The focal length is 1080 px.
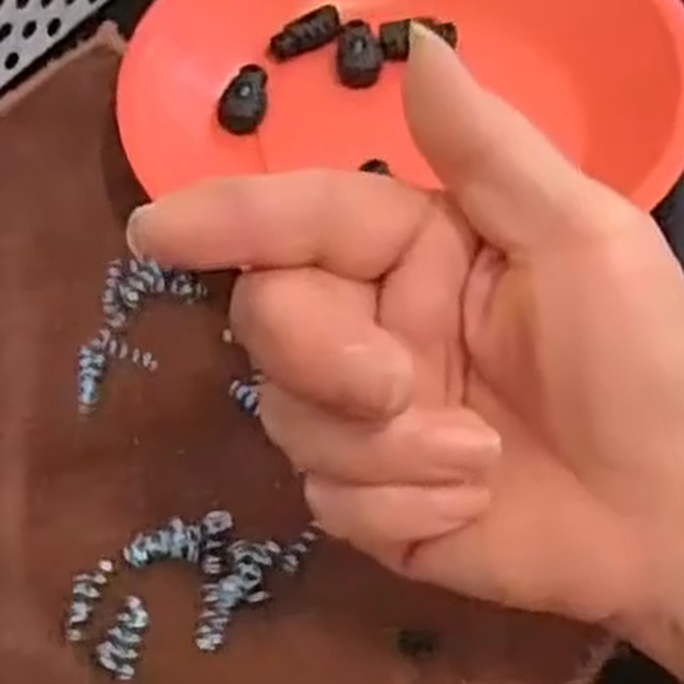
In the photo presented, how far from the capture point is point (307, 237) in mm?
228

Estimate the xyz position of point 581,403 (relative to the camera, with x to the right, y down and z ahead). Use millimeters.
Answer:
(48, 12, 219)

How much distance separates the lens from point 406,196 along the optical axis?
9.31 inches

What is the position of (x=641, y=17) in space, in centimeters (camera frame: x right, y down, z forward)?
(10.4, -11.2, 38.9)

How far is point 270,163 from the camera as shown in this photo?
1.291 feet

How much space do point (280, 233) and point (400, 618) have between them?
4.80 inches

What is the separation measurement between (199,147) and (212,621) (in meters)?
0.17

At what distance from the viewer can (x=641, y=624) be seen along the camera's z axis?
0.23 m

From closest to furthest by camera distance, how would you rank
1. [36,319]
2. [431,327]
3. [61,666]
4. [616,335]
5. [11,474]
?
[616,335] → [431,327] → [61,666] → [11,474] → [36,319]

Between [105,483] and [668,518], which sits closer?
[668,518]

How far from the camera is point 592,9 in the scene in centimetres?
39.9

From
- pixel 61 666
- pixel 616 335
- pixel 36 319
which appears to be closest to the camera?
pixel 616 335

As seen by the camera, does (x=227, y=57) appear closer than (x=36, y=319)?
No

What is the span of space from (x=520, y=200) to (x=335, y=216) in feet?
0.13

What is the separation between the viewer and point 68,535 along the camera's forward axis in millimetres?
310

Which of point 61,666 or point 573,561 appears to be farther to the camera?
point 61,666

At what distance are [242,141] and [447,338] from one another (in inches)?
7.06

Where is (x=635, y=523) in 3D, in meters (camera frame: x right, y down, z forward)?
(0.060, 0.037, 0.221)

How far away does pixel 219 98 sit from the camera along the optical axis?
396 mm

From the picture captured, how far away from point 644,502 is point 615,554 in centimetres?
1.3

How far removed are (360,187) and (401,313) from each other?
0.03 metres

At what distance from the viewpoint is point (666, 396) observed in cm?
21.7

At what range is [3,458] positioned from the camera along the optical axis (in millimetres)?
323
